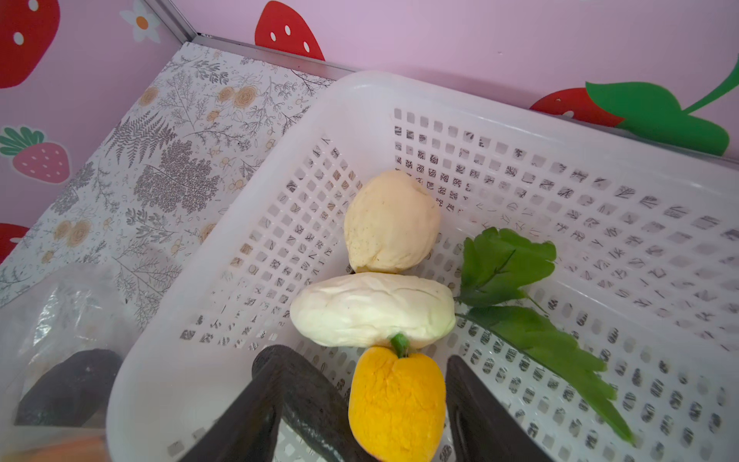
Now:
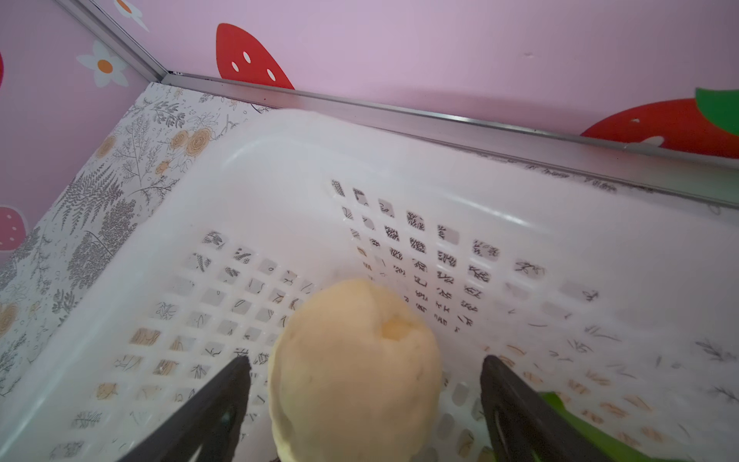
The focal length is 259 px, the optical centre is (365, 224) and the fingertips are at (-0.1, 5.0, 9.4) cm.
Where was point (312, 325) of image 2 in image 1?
[379, 185]
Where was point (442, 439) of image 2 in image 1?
[437, 265]
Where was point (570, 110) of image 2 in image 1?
[523, 91]
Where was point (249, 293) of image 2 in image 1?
[334, 178]
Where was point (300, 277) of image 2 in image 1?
[357, 177]
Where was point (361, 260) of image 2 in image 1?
[394, 165]
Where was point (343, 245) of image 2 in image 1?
[385, 156]
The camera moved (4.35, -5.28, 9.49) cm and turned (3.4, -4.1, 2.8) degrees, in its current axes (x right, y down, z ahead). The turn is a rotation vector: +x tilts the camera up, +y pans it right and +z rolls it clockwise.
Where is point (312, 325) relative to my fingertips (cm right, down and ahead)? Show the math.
Same point in image 1: (379, 185)
Lens distortion: small, but non-square pixels can throw off triangulation
Estimated depth ≈ 9.8 cm
Right of the camera ≈ -2.0 cm
Down from the camera ≈ 3.6 cm
Offset = (right, down, depth) − fingertips = (-2.0, 3.6, 9.8) − (-0.1, 5.0, 9.4) = (-1.9, -1.4, 0.4) cm
Would the fingertips close on that exact spot? maybe
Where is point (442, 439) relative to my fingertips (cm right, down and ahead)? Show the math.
Same point in image 1: (437, 265)
Lens distortion: small
Corrected for the turn = (437, 265) rotated by (-3.4, 4.1, -2.8) degrees = (461, 278)
Shift in y = 278 − 439 = -161 px
Pixels from centre = 278 − 224 = 54 px
Depth = (focal length × move down − pixels from centre × move ahead) ÷ shift = (259 × (-5.28) − 54 × 9.49) ÷ (-161) = (-1367.52 − 512.46) ÷ (-161) = -1879.98 ÷ (-161) = 11.7 cm
Right of the camera ≈ 3.5 cm
Down from the camera ≈ 9.1 cm
Offset = (right, down, depth) − fingertips = (3.5, 9.1, 11.7) − (-0.1, 5.0, 9.4) = (3.6, 4.1, 2.3) cm
Would the fingertips close on that exact spot? no
